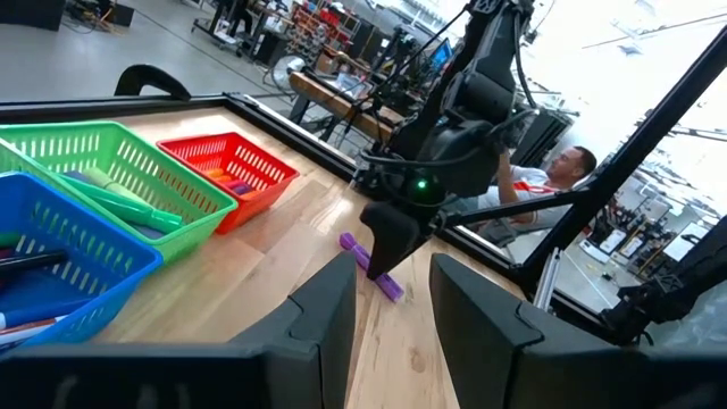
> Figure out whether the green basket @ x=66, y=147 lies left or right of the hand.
left
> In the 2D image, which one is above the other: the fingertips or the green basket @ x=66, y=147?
the green basket @ x=66, y=147
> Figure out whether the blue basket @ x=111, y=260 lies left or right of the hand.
left
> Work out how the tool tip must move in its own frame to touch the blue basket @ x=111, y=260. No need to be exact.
left: 18 centimetres; down: 6 centimetres; forward: 12 centimetres
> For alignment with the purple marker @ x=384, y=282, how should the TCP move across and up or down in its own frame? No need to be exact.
right: 1 centimetre, down: 19 centimetres
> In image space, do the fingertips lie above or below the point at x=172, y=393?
above
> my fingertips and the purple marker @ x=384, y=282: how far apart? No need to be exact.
~37 centimetres
